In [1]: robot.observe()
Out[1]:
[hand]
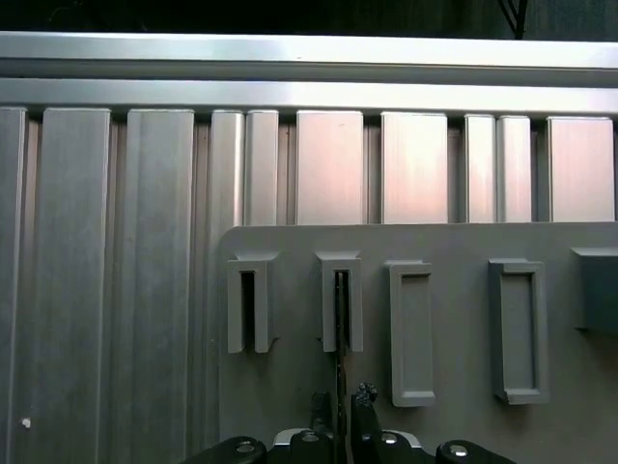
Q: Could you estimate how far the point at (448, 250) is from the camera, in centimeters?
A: Around 17.0 cm
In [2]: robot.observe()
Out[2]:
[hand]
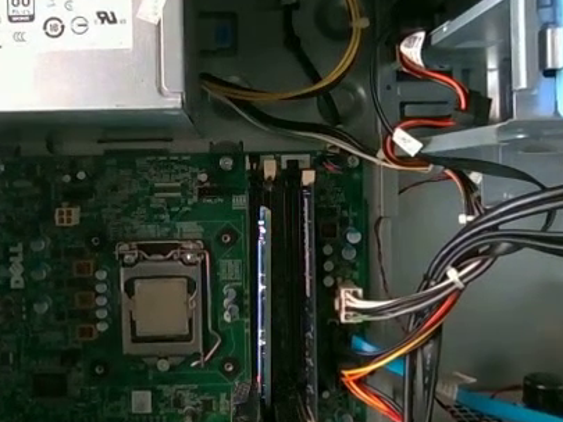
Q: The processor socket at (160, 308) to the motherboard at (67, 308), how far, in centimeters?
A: Around 5.5 cm
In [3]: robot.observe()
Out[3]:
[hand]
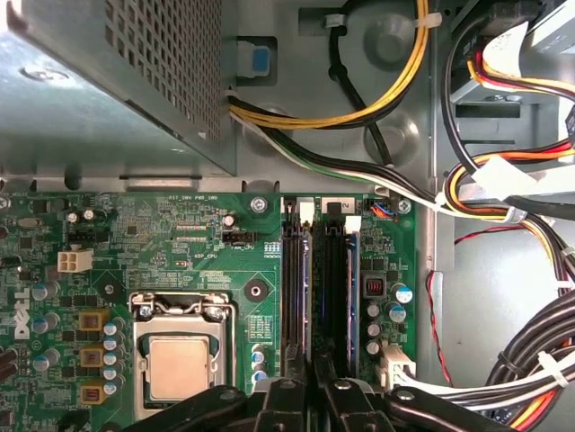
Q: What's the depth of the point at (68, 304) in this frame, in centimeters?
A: Around 18.1 cm
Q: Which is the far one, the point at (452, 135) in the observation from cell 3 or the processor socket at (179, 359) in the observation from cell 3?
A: The processor socket at (179, 359) in the observation from cell 3
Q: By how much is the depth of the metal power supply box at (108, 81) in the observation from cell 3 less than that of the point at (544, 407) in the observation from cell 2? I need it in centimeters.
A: 25.9 cm
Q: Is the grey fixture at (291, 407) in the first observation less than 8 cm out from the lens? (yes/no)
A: No
